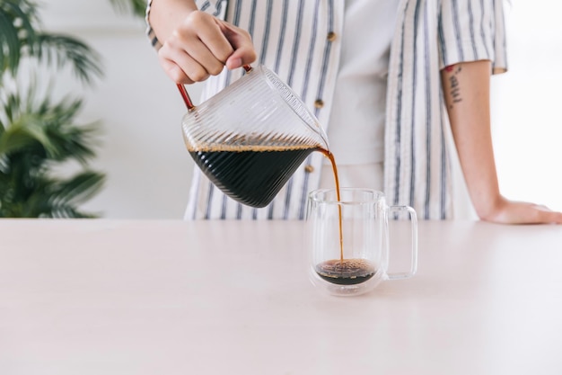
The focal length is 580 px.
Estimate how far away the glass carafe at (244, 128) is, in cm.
64.6
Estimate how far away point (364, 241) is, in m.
0.669
